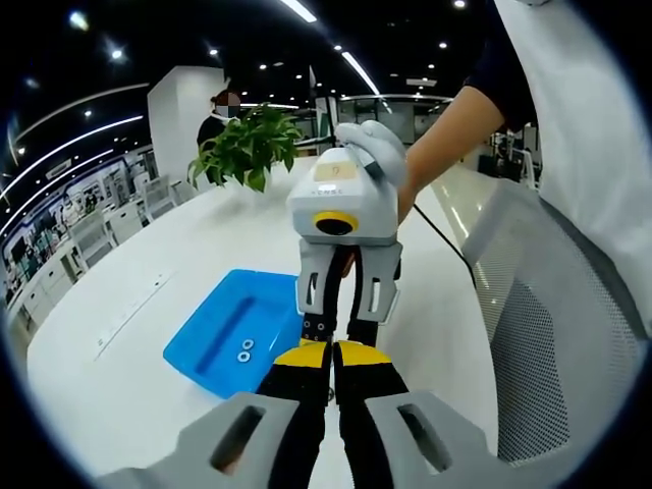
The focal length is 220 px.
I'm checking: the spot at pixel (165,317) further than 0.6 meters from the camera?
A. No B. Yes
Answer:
A
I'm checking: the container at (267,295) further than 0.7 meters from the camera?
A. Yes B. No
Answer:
B
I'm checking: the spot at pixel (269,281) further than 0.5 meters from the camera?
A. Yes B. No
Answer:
B
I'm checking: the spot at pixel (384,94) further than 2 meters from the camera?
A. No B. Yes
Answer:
B
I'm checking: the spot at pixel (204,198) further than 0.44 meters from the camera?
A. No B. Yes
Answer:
B
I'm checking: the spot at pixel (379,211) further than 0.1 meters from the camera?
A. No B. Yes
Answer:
B
